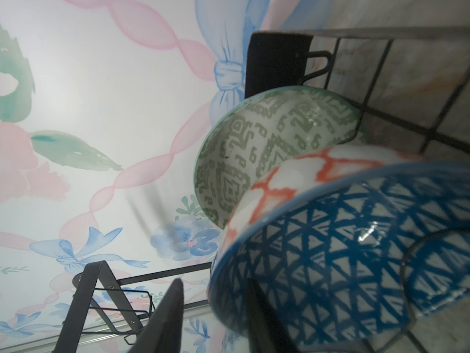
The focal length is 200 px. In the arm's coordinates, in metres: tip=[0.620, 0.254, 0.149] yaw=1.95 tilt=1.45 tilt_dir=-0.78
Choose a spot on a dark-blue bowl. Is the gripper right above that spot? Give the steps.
Dark-blue bowl: at (344, 259)
Where the gripper would land: (408, 257)
Offset right in the picture: about -0.011 m
Offset up in the picture: about -0.027 m
Picture right, in the arm's axes = (cos(yaw), sin(yaw)) = (cos(1.95), sin(1.95)) = (-0.370, 0.929)
Picture up, in the arm's axes = (-sin(yaw), cos(yaw)) = (-0.929, -0.370)
Move = offset right * picture right + offset up * picture up = -0.011 * (-0.370, 0.929) + (-0.027) * (-0.929, -0.370) = (0.029, 0.000) m
New position = tip + move = (0.620, 0.254) + (0.029, 0.000) = (0.649, 0.254) m
Distance to move = sqrt(0.029^2 + 0.000^2) = 0.029 m
Lined up (within 0.02 m)? 0.029 >= 0.02, so no
